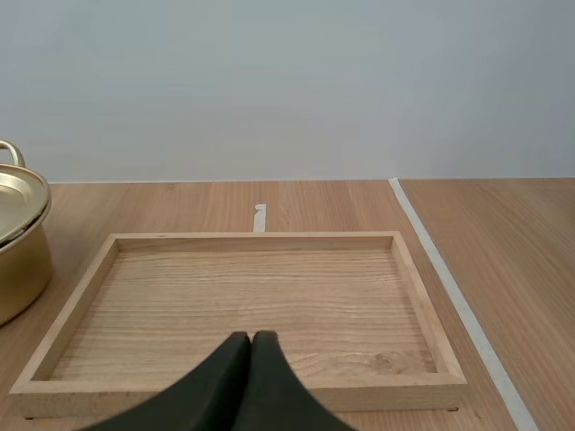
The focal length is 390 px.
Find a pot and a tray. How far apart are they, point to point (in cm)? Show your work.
Pot: at (13, 269), depth ≈ 27.0 cm
Tray: at (158, 299), depth ≈ 29.9 cm
Gap across the image ≈ 9.6 cm
Depth gap = 29.9 - 27.0 = 2.9 cm
Straight-line distance = √(gap across the image² + depth gap²) = √(9.6² + 2.9²) = 10.0 cm
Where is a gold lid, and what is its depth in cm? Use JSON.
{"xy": [11, 194], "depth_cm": 31.2}
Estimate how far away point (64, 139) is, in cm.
44.3
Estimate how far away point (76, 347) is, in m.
0.26
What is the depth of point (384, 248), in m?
0.35
